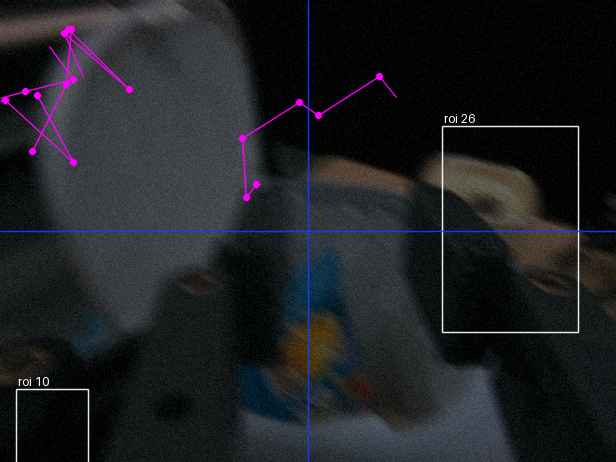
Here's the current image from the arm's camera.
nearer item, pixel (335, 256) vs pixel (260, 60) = pixel (335, 256)
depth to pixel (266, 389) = 266 millimeters
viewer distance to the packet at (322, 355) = 288 millimeters
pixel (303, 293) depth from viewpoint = 290 millimeters
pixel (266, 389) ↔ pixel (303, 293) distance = 67 millimeters
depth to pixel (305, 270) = 300 millimeters
